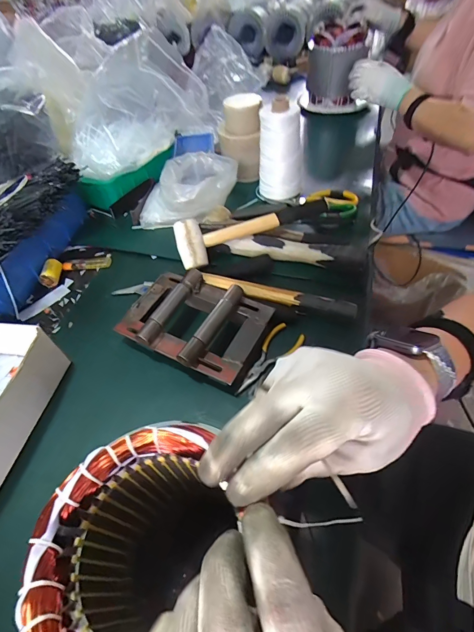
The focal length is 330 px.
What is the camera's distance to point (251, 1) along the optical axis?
5.203ft

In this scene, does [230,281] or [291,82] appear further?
[291,82]

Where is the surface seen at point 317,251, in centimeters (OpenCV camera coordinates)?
(12.8, -10.3, 53.3)

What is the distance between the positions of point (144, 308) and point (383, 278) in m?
0.826

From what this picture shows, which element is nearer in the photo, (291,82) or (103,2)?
(291,82)

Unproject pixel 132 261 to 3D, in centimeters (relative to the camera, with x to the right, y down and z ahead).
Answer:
(-19.2, -10.0, 61.4)

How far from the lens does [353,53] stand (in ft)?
2.999

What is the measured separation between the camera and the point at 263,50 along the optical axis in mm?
1495

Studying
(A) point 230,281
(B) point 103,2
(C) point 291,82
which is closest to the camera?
(A) point 230,281

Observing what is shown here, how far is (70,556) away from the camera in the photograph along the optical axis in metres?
0.205

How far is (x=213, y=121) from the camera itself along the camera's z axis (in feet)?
2.757

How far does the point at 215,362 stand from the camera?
1.392 feet

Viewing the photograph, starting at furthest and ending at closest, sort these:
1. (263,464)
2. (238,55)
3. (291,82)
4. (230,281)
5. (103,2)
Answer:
(103,2) → (291,82) → (238,55) → (230,281) → (263,464)

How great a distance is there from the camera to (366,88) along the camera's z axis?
37.71 inches

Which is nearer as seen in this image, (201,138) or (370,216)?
(370,216)

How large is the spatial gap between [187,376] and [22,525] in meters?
0.236

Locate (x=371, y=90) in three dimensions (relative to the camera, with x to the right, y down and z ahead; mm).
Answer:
(390, -655, 971)

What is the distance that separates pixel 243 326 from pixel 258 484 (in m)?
0.291

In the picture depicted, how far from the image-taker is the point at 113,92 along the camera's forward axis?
573 mm

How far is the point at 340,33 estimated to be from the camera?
36.75 inches

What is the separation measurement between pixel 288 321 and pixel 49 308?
1.308 feet

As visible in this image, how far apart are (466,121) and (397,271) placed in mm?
465

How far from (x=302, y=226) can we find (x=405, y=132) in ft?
1.749
